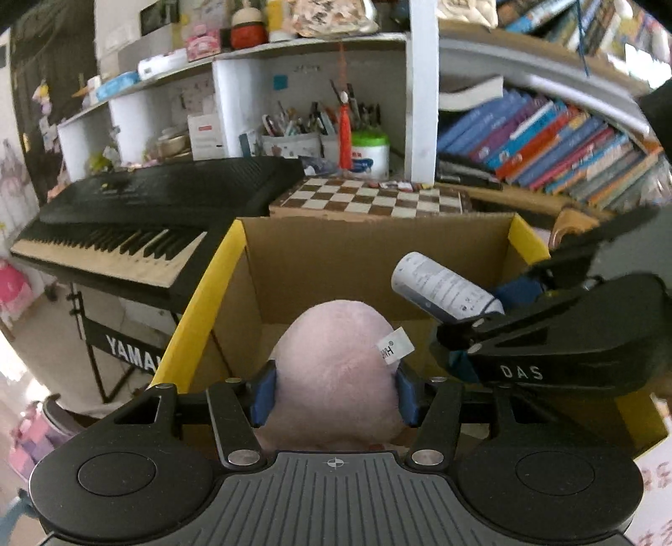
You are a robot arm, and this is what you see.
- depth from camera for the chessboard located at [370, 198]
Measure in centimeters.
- About 43.6 centimetres.
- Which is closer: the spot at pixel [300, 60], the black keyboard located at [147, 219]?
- The black keyboard located at [147, 219] is closer to the camera.
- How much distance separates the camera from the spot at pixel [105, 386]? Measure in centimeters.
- I'd say 100.3 centimetres.
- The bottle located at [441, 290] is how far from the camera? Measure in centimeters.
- 18.3 centimetres, roughly.
